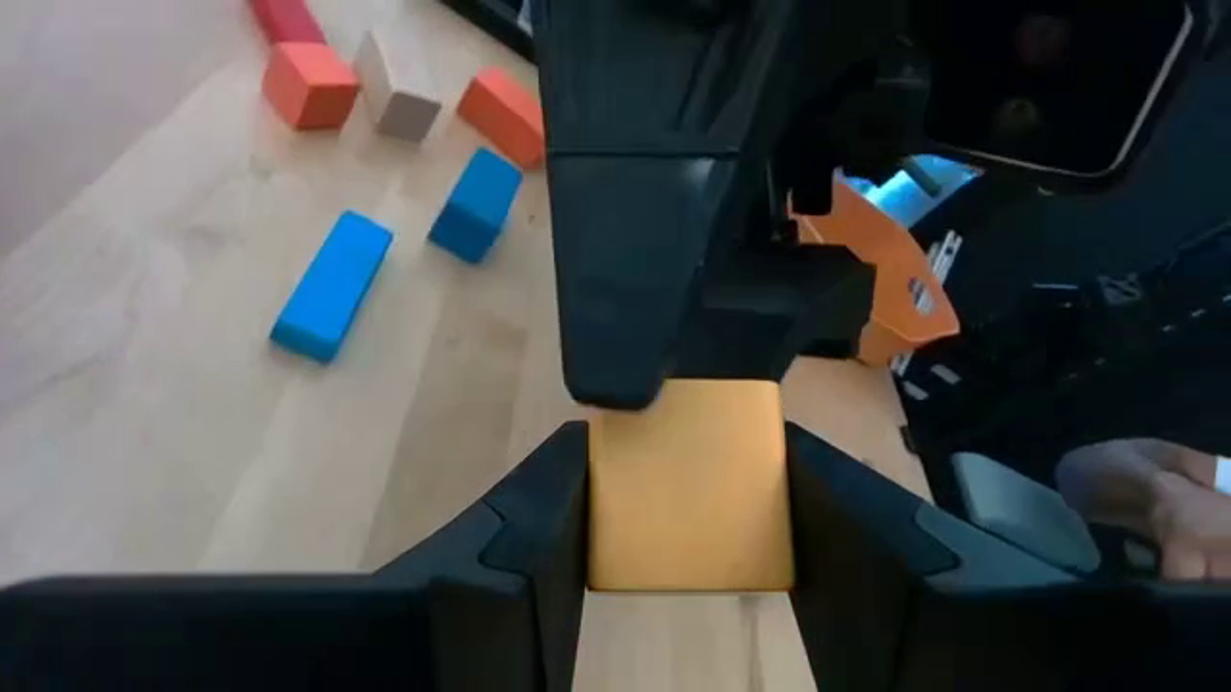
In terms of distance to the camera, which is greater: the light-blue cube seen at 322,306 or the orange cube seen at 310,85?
The orange cube is the farther one.

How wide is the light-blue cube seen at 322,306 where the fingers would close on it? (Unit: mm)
About 23mm, judging by the image.

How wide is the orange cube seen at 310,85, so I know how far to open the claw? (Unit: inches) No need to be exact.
2in or so.

